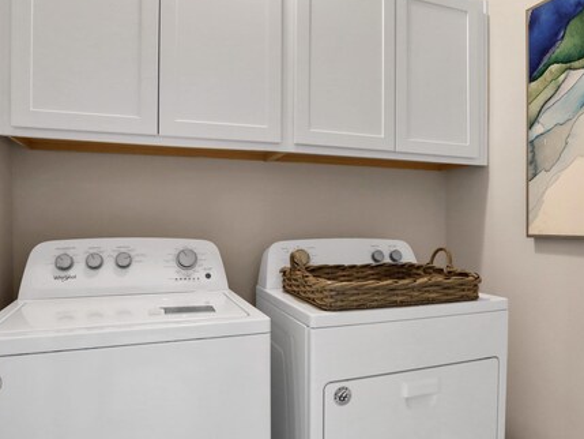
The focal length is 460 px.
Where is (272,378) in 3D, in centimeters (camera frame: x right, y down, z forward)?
(-6, 55, 161)

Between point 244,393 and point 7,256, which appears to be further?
point 7,256

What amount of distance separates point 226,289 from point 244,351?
0.51m

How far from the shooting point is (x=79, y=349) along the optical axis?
1.13 metres

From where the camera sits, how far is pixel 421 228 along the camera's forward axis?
227 cm

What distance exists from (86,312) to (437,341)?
3.46 feet

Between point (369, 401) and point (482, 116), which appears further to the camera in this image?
point (482, 116)

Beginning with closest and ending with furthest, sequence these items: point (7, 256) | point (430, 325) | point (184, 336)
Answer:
1. point (184, 336)
2. point (430, 325)
3. point (7, 256)

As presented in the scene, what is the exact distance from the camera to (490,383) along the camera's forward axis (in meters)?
1.51

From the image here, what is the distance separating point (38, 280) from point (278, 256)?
0.82m

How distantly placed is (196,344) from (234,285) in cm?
78

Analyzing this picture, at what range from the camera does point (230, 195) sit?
198 centimetres

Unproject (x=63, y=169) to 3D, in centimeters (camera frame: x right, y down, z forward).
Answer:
(-85, -19, 180)

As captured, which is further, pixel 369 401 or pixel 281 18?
pixel 281 18

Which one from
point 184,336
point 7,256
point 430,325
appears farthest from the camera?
point 7,256

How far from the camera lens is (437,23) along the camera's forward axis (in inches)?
74.3

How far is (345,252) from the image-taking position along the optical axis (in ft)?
6.41

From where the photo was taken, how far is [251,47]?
165cm

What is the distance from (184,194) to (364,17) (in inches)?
40.1

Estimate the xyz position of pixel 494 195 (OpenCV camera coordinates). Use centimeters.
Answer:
(91, -11, 195)

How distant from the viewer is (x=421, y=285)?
145 centimetres

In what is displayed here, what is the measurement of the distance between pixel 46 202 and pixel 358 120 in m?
1.21

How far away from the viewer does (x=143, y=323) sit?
1210 mm
